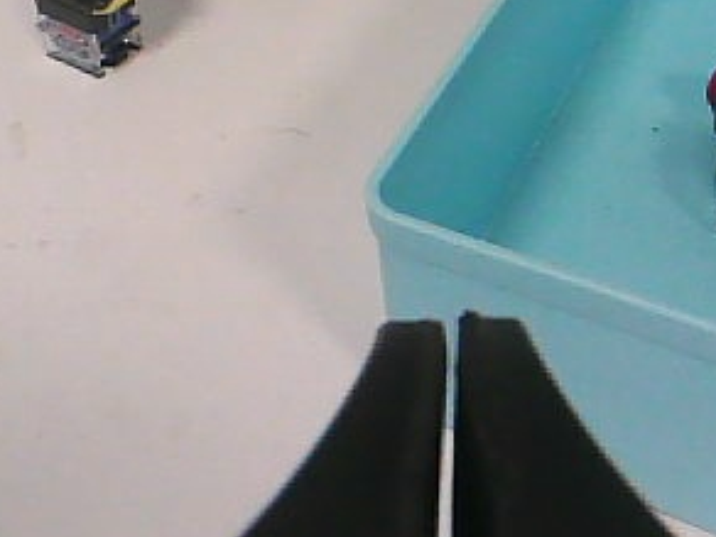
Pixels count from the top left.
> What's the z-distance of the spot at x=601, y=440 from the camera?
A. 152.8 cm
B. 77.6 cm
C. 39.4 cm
C. 39.4 cm
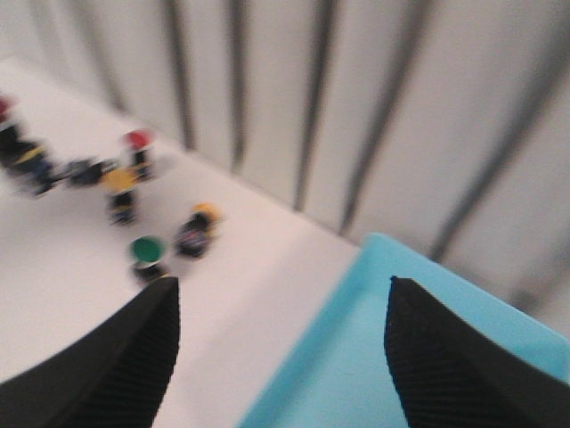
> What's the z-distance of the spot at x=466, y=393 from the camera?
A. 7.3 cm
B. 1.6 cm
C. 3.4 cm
A. 7.3 cm
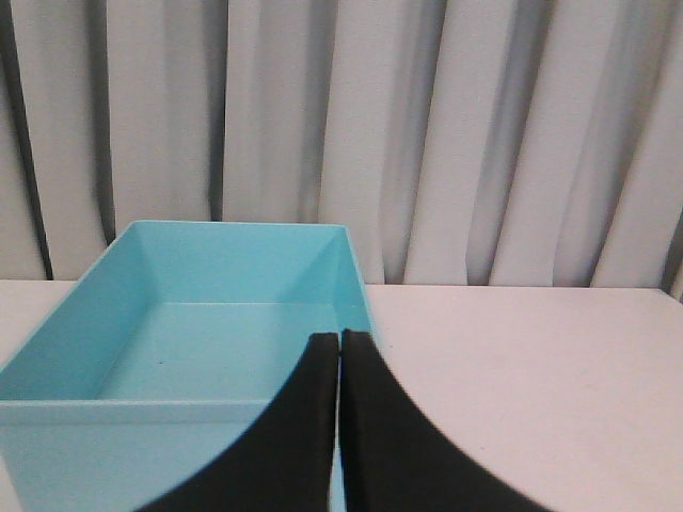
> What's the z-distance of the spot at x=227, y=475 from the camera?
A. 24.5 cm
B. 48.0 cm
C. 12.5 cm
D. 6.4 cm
D. 6.4 cm
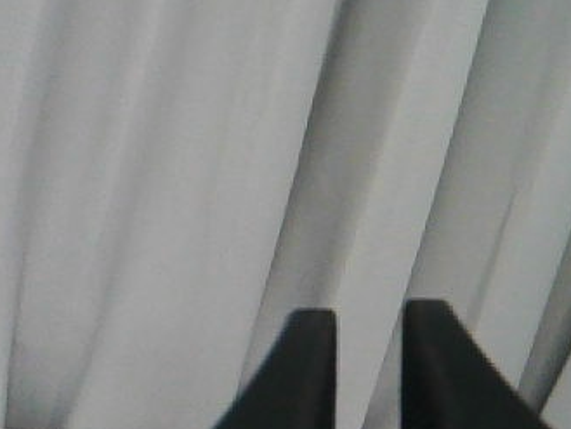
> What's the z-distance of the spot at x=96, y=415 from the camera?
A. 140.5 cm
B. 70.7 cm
B. 70.7 cm
